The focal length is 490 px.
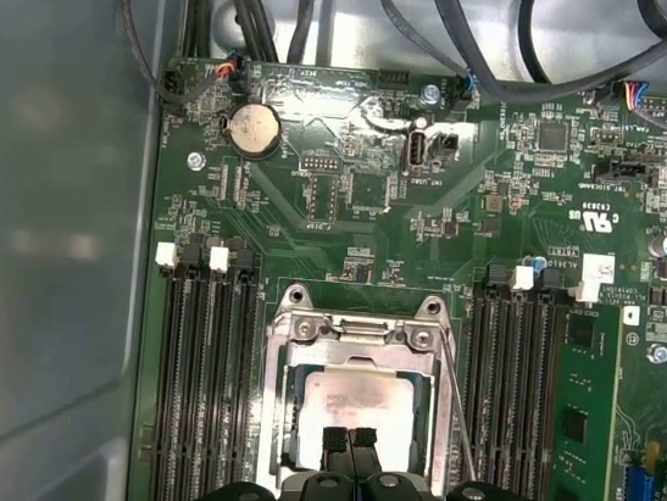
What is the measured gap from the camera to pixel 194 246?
180 mm

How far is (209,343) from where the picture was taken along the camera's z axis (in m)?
0.194

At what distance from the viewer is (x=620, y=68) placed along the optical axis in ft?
0.633

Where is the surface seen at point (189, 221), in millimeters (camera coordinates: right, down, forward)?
(-59, -12, 199)

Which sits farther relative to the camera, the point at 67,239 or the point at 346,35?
the point at 346,35

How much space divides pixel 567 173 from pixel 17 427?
0.211 metres

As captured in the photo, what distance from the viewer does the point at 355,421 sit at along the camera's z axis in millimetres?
186

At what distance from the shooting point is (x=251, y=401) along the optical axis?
0.193m

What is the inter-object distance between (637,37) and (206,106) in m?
0.192

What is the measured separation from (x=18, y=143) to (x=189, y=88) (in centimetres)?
9.7

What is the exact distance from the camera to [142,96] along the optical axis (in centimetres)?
18.7

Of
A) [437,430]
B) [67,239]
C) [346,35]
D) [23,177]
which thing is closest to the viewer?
[23,177]

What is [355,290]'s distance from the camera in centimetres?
19.8

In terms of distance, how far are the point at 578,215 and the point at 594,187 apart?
13 millimetres

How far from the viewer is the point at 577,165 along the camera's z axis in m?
0.202

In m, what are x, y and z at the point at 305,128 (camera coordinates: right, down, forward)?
(-0.012, -0.050, 0.201)

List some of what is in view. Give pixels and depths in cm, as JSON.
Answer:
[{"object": "lever", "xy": [459, 416], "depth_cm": 19.3}, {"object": "cpu", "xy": [360, 397], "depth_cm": 18.7}, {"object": "cover", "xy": [355, 330], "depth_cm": 19.1}]

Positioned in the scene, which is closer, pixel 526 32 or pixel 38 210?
pixel 38 210
